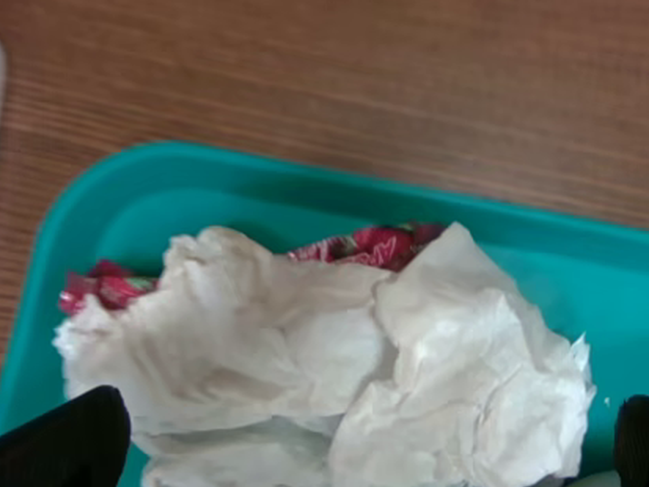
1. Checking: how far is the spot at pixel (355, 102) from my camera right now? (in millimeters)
around 208mm
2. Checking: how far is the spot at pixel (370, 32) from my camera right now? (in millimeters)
around 210mm
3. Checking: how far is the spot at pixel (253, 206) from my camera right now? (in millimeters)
around 203mm
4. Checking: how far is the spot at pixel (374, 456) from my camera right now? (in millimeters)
around 160mm
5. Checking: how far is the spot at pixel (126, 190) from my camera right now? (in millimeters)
around 201mm
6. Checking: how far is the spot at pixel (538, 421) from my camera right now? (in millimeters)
around 154mm
